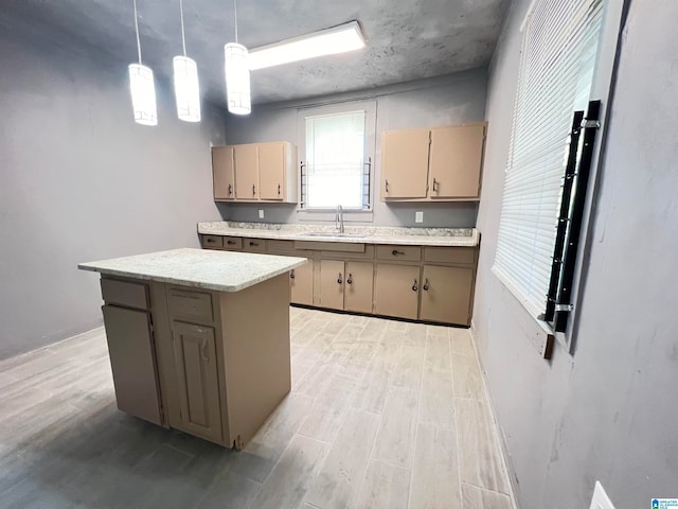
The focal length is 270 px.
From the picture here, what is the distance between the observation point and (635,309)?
56 cm

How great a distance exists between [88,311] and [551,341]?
351 centimetres

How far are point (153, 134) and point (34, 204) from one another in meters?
1.28

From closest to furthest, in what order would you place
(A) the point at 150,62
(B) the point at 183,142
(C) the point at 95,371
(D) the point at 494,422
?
(D) the point at 494,422
(C) the point at 95,371
(A) the point at 150,62
(B) the point at 183,142

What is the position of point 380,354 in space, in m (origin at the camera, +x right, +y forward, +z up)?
(0.35, 2.23, -0.84)

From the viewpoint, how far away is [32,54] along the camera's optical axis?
2033mm

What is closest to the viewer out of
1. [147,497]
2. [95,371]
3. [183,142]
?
[147,497]

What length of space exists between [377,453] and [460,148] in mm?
2680

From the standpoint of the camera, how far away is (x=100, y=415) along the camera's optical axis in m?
1.54

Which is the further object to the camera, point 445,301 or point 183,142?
point 183,142

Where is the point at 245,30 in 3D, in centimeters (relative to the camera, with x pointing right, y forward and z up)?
(-74, 211, 177)

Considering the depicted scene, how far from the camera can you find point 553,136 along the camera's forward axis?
1.06m

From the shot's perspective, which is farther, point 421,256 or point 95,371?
point 421,256

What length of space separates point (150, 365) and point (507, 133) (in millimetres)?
2539

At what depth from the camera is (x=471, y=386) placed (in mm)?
1828

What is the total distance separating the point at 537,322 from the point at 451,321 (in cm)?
182

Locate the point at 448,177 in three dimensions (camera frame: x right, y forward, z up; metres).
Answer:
(1.15, 2.79, 0.80)

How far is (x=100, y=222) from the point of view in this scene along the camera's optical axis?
8.30 ft

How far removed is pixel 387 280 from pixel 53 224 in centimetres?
303

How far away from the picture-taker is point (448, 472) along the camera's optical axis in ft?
4.03

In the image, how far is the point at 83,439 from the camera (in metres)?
1.37

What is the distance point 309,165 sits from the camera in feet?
12.0

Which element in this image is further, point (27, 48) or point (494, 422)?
point (27, 48)
